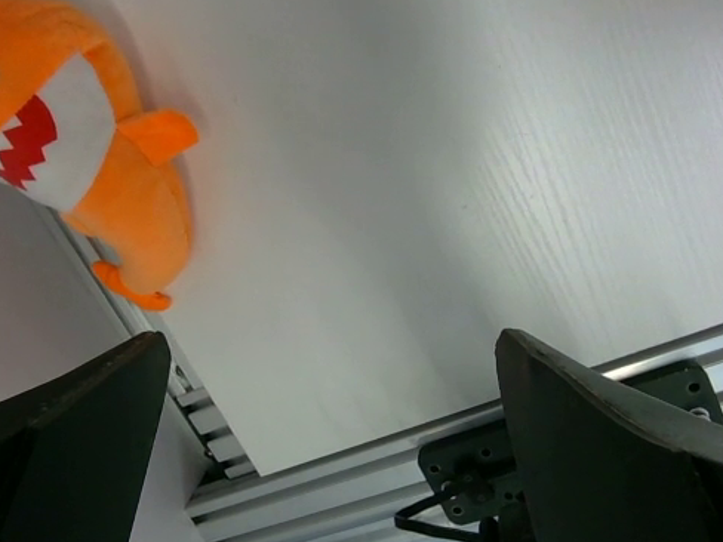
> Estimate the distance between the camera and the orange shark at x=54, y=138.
0.293 m
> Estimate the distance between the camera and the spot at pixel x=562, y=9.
0.323 m
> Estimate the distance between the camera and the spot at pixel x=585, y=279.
0.373 m
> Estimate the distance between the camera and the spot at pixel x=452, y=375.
0.409 m
